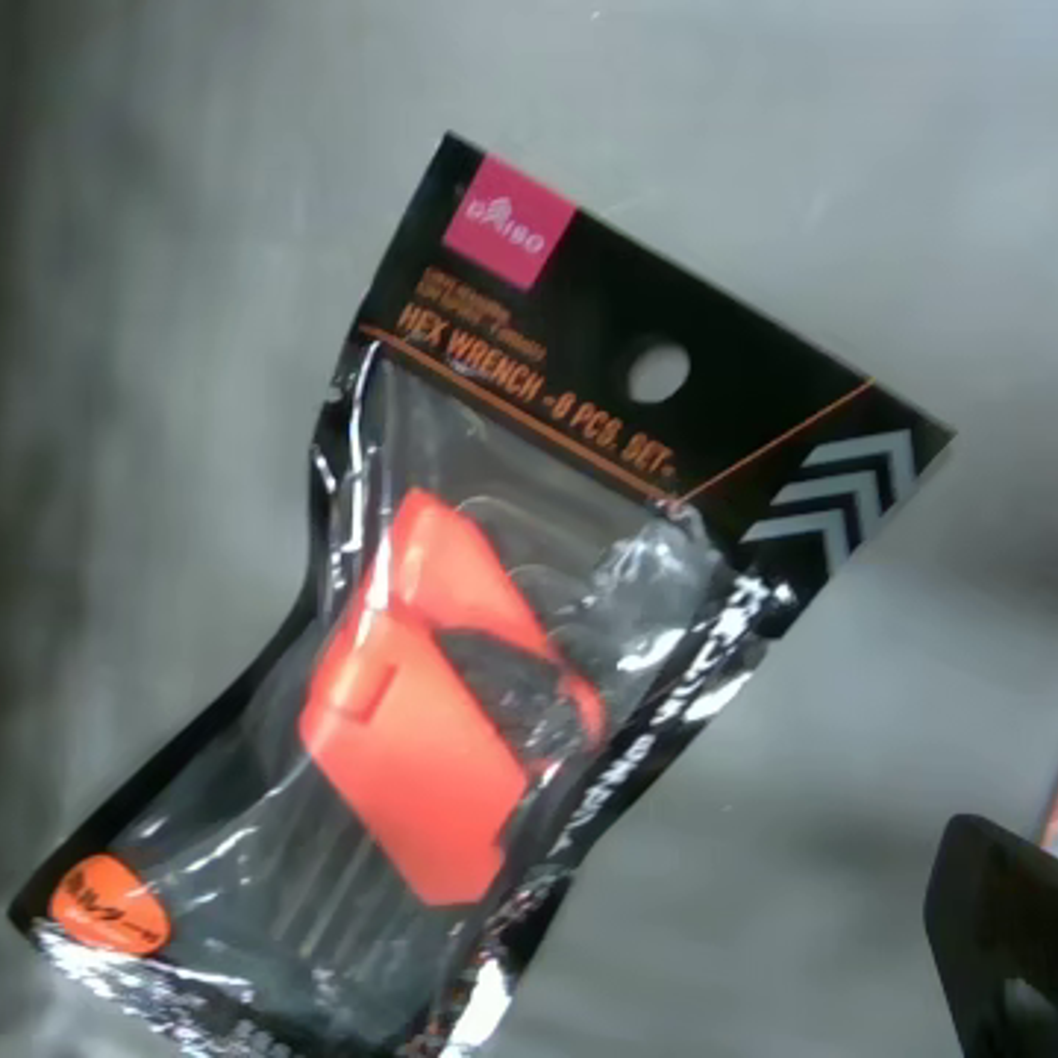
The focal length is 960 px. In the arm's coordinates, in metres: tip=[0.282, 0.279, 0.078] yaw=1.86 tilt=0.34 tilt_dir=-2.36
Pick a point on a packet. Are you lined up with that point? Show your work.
Packet: pixel (586, 527)
Spot straight below the gripper: (501, 708)
Gap right in the image ~ 0.012 m
Gap up in the image ~ 0.027 m
Image right, in the arm's axes = (cos(yaw), sin(yaw)) = (cos(1.86), sin(1.86)) = (-0.285, 0.958)
Image up, in the arm's axes = (-sin(yaw), cos(yaw)) = (-0.958, -0.285)
Move = gap right * image right + gap up * image up = 0.012 * (-0.285, 0.958) + 0.027 * (-0.958, -0.285) = (-0.029, 0.004) m
Target = tip + move = (0.282, 0.279) + (-0.029, 0.004) = (0.253, 0.283) m
Length of the move = sqrt((-0.029)**2 + 0.004**2) = 0.029 m
Lined up (within 0.02 m)? 0.029 >= 0.02, so no
